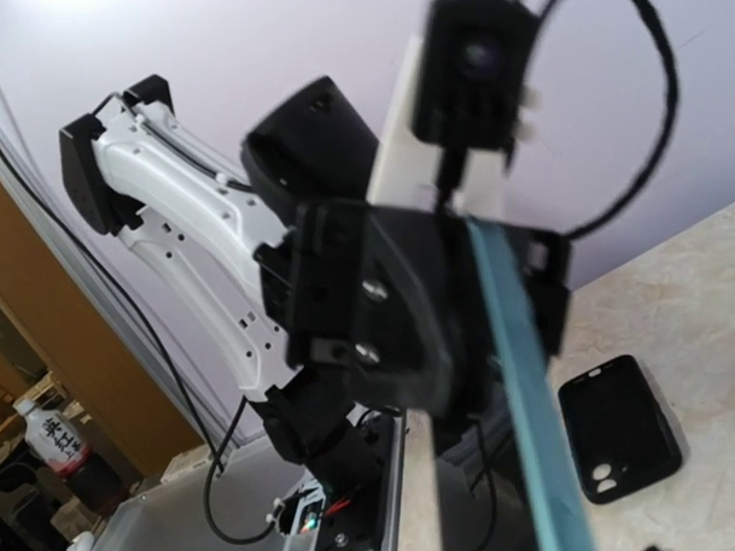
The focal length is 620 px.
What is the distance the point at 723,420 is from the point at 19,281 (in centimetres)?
158.0

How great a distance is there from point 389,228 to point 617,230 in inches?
23.39

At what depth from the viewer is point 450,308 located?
0.153m

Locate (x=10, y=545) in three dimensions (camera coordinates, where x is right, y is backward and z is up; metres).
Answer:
(-1.910, -2.852, -1.452)

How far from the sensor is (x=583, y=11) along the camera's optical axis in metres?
0.623

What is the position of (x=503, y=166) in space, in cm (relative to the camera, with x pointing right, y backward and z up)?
(4.9, -21.7, 3.9)

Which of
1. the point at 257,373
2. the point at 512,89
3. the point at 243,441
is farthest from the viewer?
the point at 243,441

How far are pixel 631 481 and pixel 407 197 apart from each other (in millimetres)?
303

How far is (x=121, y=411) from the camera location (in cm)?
159.7

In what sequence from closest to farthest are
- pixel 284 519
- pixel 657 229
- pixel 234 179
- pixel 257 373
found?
pixel 234 179 → pixel 257 373 → pixel 284 519 → pixel 657 229

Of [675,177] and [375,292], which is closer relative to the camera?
[375,292]

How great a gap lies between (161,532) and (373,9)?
2.330 feet

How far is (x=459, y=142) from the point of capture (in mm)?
202

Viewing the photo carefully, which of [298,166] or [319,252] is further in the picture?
[298,166]

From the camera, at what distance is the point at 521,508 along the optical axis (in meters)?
0.450

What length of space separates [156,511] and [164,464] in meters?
0.878

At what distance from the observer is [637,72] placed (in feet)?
2.092

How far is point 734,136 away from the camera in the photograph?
0.645 meters

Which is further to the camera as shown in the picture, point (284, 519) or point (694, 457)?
point (284, 519)

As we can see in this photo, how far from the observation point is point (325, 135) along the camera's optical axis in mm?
278

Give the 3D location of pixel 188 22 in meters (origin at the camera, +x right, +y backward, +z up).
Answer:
(-0.206, -0.666, 0.293)

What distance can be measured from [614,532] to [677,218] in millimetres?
440

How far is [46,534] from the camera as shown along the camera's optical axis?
3034 millimetres
